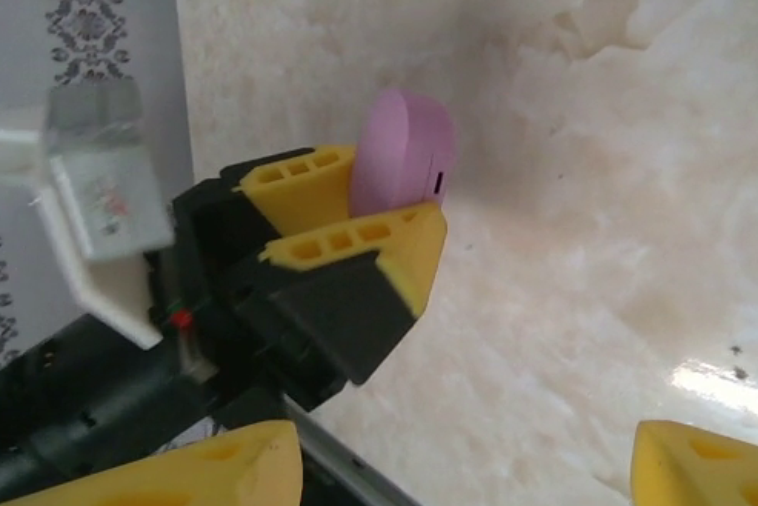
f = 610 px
The fingertips would come level with the pink oval charging case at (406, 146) after a forward move of 0.13 m.
For the TCP to aim directly at the pink oval charging case, the required in-plane correction is 0.02 m to the left and 0.00 m up.
